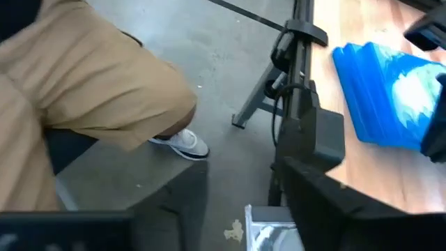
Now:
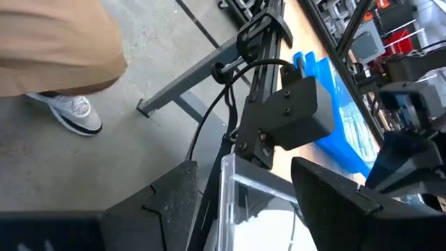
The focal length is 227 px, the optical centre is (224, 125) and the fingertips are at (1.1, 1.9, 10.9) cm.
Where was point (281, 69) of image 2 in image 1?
[299, 93]
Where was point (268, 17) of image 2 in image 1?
[290, 32]
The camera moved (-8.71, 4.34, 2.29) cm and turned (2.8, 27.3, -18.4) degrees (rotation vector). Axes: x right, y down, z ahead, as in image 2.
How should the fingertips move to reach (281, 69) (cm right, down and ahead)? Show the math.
Match in image 1: (299, 93)
Lens distortion: small
Without the rotation = (299, 93) rotated by (-2.8, -27.3, 18.4) degrees = (194, 113)
Parallax in x = 194 - 281 = -87 px
Pixels from centre = 194 - 224 = -30 px
Depth = (focal length × move right - pixels from centre × move ahead) / parallax = (227 × (-8.71) - (-30) × 2.29) / (-87) = (-1977.17 - (-68.7)) / (-87) = -1908.47 / (-87) = 21.9 cm
Right of the camera = (x - centre x) × depth / focal length = (281 - 224) × 21.9 / 227 = 5.5 cm
Down from the camera = (y - centre y) × depth / focal length = (69 - 125) × 21.9 / 227 = -5.4 cm
Offset = (right, down, depth) - fingertips = (5.5, -5.4, 21.9) - (1.1, 1.9, 10.9) = (4.4, -7.3, 11.0) cm
Between the fingers? no
